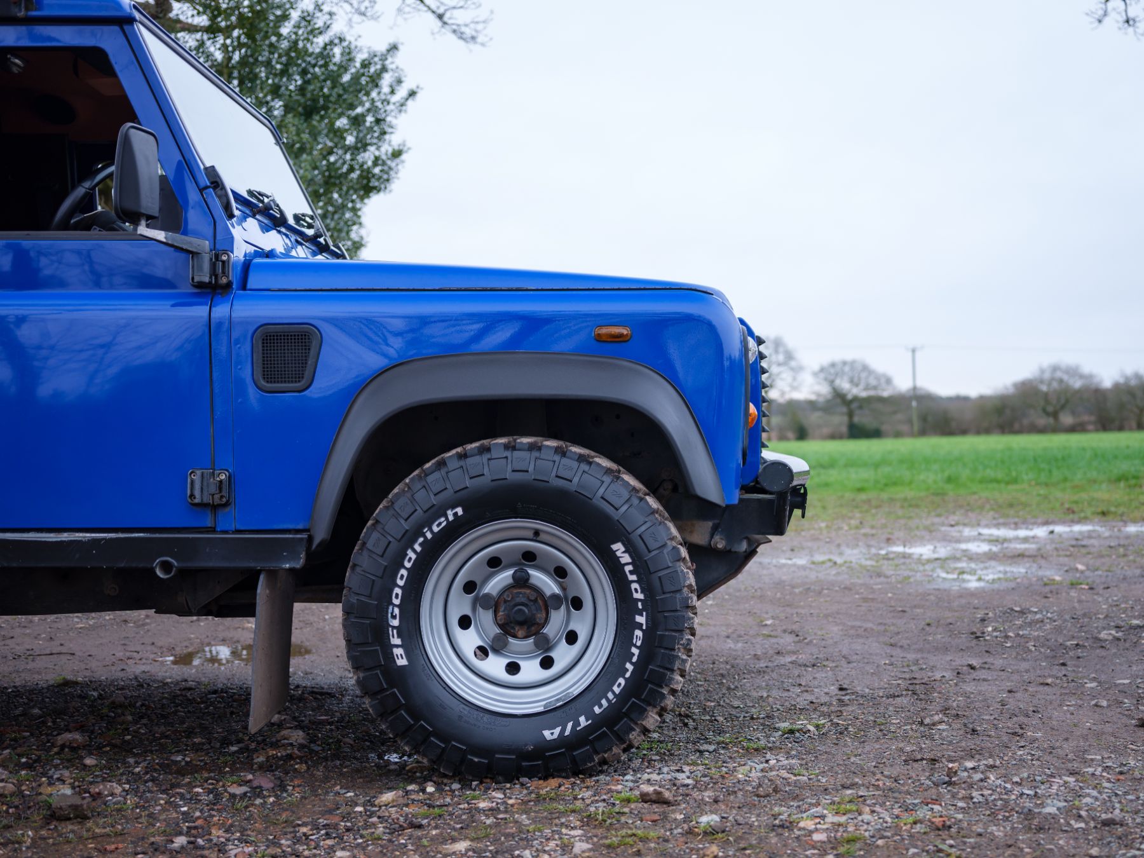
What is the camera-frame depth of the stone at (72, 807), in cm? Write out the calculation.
Opposite edges: (50, 808), (88, 806)
True size across the view ≈ 11.8 cm
Apparent size = √((88 - 50)² + (808 - 806)²) = 38 px
Focal length ≈ 970 px
Distance from the camera = focal length · true size / apparent size = 970 · 11.8 / 38 = 301.2 cm
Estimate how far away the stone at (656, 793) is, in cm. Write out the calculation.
Opposite edges: (638, 793), (672, 796)
True size across the view ≈ 10.9 cm
Apparent size = √((672 - 638)² + (796 - 793)²) = 34 px
Distance from the camera = focal length · true size / apparent size = 970 · 10.9 / 34 = 311.0 cm
